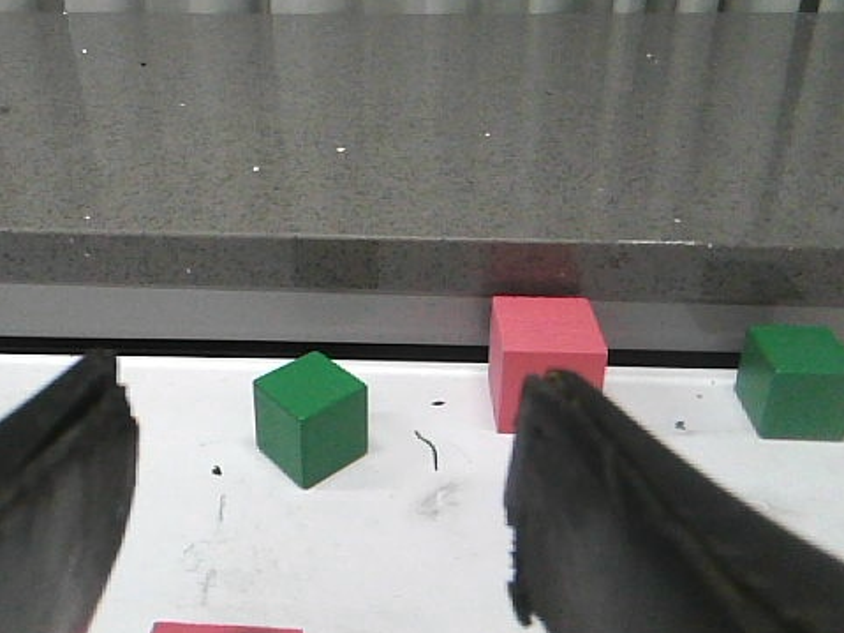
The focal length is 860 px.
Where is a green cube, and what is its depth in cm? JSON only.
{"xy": [310, 402], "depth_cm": 47.5}
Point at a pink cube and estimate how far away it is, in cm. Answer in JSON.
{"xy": [538, 332], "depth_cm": 51.4}
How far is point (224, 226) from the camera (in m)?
0.569
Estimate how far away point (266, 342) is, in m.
0.599
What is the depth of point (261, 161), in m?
0.671
